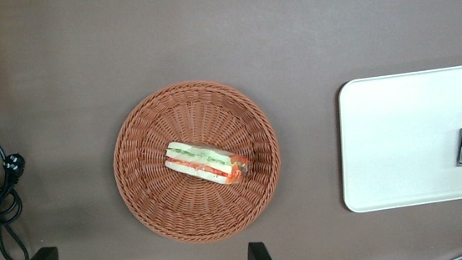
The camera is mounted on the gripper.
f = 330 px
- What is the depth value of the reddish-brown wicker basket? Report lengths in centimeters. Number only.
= 61.8
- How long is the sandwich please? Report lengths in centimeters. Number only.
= 14.4
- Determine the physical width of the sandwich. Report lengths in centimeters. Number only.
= 5.1
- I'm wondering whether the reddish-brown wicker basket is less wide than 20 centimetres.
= no
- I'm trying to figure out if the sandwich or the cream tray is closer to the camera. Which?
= sandwich
